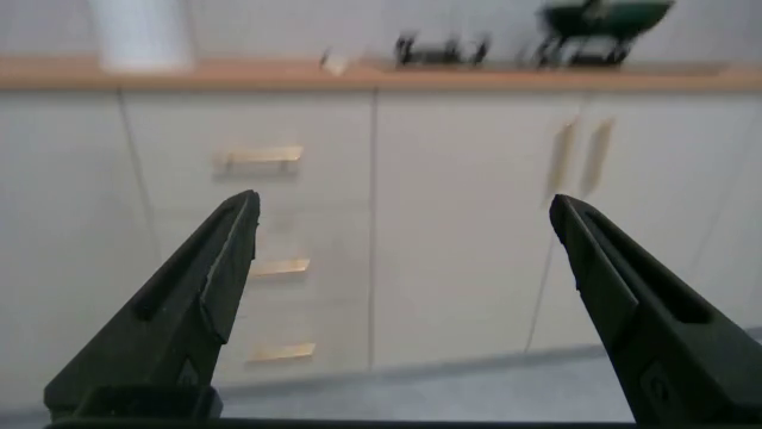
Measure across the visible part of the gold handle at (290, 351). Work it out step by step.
Physical size: about 14.7 cm
Edges: (251, 355), (314, 349)
Size in the image = sqrt((314 - 251)^2 + (355 - 349)^2) = 63 px
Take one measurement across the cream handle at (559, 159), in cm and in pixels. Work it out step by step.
Physical size: about 16.2 cm
Edges: (551, 195), (569, 121)
Size in the image = sqrt((569 - 551)^2 + (195 - 121)^2) = 76 px
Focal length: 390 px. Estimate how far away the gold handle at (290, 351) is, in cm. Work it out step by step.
Depth = focal length * physical size / size in the image = 390 * 14.7 / 63 = 91.0 cm
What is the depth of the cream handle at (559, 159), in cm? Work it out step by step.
Depth = focal length * physical size / size in the image = 390 * 16.2 / 76 = 83.1 cm
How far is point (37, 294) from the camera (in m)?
0.740
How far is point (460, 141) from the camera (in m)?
0.750
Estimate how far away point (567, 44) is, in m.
0.979
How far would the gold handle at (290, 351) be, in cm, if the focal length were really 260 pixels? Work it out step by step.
Depth = focal length * physical size / size in the image = 260 * 14.7 / 63 = 60.7 cm
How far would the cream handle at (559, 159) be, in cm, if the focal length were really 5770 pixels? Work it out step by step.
Depth = focal length * physical size / size in the image = 5770 * 16.2 / 76 = 1229.9 cm
